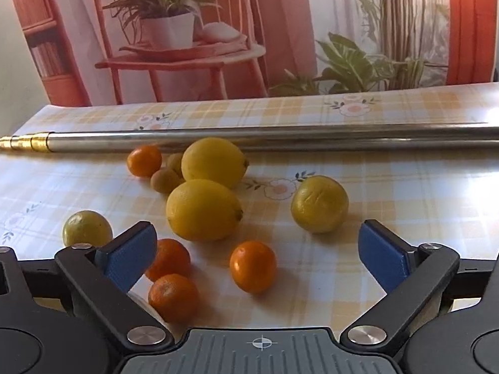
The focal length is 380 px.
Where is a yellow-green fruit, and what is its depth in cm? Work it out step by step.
Location: (203, 209)
Opposite edges: (166, 210), (241, 210)
Apparent size = 241 - 166 = 75 px
Physical size ≈ 6.3 cm
Distance = focal length * physical size / apparent size = 380 * 6.3 / 75 = 31.9 cm
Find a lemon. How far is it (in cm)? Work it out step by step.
Location: (320, 202)
Opposite edges: (295, 191), (345, 218)
Apparent size = sqrt((345 - 295)^2 + (218 - 191)^2) = 57 px
Physical size ≈ 4.5 cm
Distance = focal length * physical size / apparent size = 380 * 4.5 / 57 = 30.0 cm
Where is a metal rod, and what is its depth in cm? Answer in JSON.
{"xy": [304, 137], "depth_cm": 39.3}
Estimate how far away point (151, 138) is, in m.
0.444
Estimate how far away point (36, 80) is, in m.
1.237
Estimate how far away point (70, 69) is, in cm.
97.0
